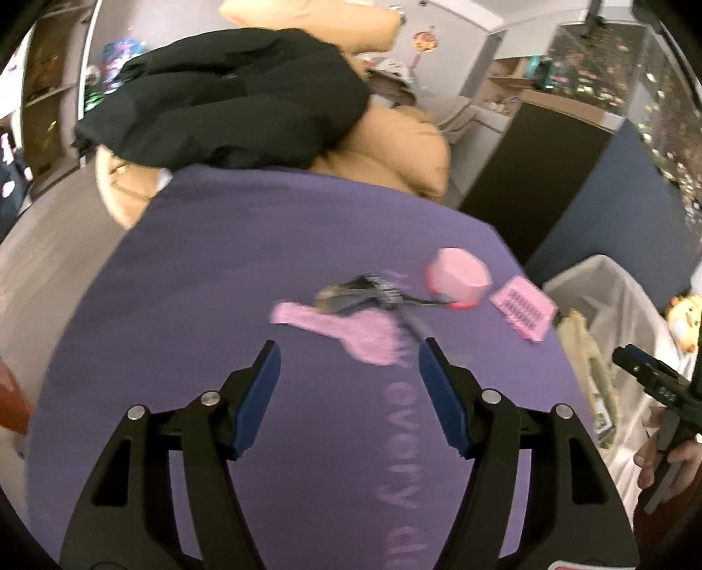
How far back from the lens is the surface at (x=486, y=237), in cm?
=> 42.3 cm or so.
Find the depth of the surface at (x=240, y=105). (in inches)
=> Depth: 12.4 in.
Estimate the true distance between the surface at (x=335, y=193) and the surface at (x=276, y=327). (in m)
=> It comes to 0.227 m.
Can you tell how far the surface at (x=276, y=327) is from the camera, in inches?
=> The camera is 7.4 in from the surface at (x=276, y=327).
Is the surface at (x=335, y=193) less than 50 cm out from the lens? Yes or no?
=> yes
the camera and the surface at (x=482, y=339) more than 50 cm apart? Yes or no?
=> no
